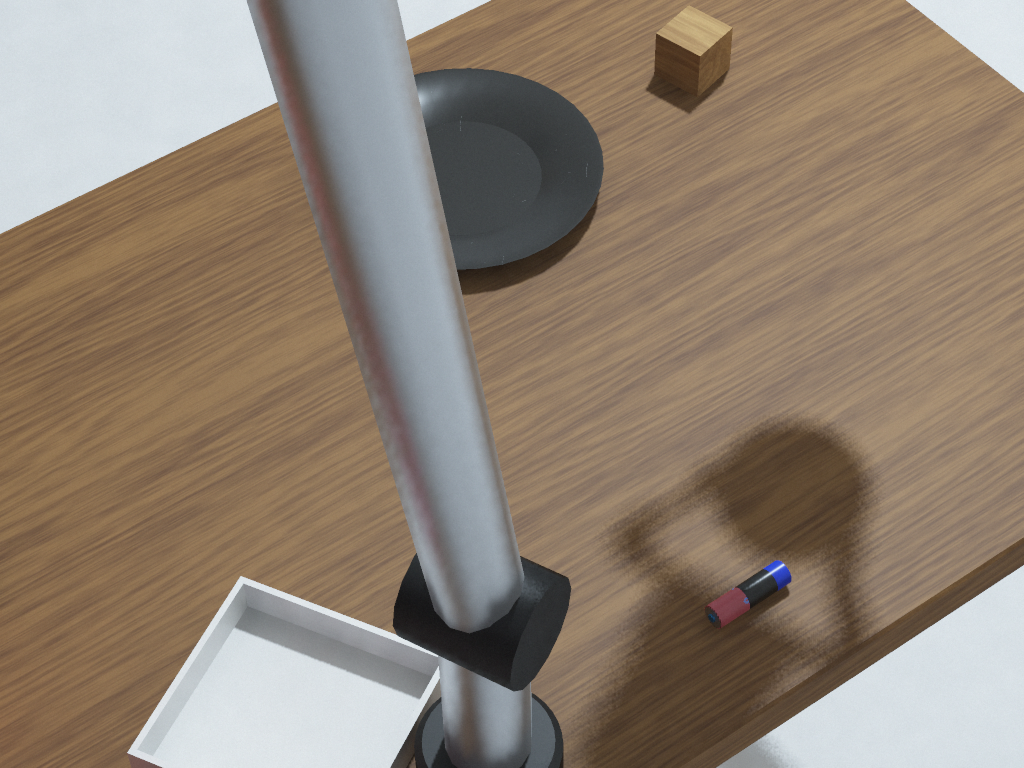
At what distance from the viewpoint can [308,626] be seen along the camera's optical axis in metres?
1.19

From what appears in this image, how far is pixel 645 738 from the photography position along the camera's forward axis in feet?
3.77

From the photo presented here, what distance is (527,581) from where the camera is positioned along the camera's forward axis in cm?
99.5

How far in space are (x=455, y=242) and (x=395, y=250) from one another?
632mm

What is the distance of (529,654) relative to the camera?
3.298ft

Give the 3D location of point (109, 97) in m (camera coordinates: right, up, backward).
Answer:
(-0.432, 0.308, -2.383)

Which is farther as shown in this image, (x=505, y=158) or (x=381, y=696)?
(x=505, y=158)

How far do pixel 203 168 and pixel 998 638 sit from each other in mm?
873

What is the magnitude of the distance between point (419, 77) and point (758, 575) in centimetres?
44.3

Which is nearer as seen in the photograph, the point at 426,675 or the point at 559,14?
the point at 426,675

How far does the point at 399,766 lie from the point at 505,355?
0.29m

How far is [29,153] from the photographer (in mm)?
2330

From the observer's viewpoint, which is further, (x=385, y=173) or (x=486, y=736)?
(x=486, y=736)

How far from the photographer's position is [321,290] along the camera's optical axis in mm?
1356

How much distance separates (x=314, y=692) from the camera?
1.17 meters

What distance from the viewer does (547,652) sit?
1030 millimetres

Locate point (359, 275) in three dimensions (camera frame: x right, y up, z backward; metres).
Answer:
(-0.051, 0.037, -0.750)
